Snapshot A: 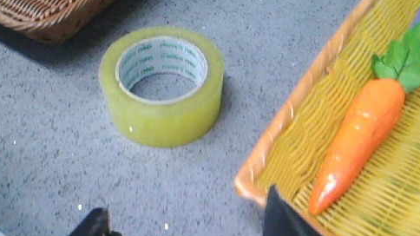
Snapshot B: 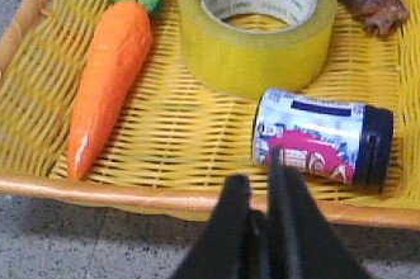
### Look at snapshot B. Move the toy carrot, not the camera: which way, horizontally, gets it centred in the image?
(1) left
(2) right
(2) right

